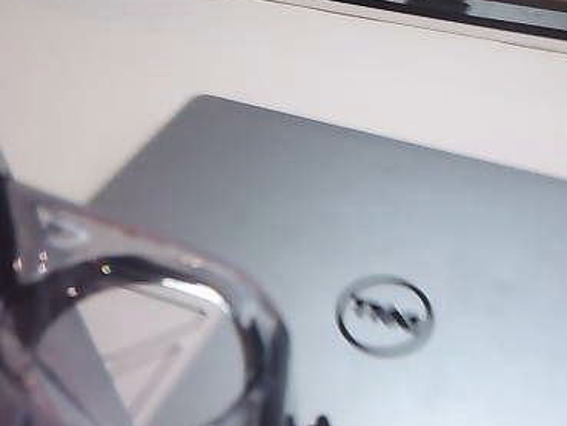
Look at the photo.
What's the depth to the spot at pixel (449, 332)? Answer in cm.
Roughly 28.3 centimetres
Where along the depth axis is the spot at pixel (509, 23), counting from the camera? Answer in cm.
Roughly 49.2 centimetres
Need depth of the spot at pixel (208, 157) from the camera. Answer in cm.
Roughly 37.2 centimetres
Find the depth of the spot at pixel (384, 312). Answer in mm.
Roughly 293 millimetres
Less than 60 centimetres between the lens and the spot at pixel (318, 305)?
Yes
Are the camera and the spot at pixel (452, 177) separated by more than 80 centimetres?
No
